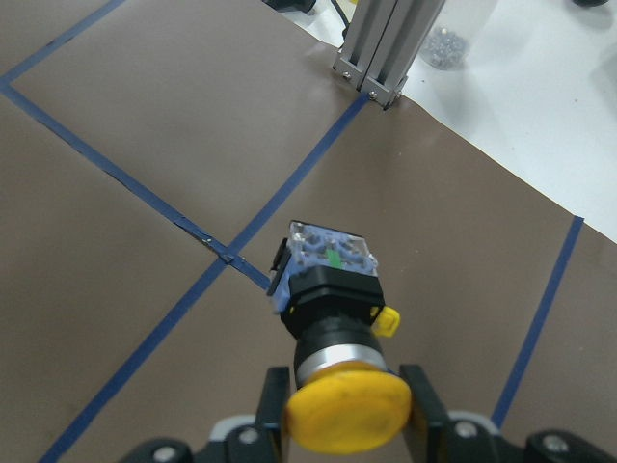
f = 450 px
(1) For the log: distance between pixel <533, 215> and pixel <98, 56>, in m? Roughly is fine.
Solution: Estimated: 0.42 meters.
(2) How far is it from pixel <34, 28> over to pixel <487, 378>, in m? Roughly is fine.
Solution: They're about 0.49 meters apart.
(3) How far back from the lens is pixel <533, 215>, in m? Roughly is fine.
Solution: Looks like 0.42 meters.
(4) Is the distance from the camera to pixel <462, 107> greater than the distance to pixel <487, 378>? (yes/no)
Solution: Yes
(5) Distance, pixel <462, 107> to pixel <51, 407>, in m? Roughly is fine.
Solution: That's roughly 0.52 meters.
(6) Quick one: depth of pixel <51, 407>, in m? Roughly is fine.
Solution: Approximately 0.29 meters.
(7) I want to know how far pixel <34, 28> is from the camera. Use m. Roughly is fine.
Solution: It's 0.40 meters away.
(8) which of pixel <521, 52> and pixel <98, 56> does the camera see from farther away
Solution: Looks like pixel <521, 52>.
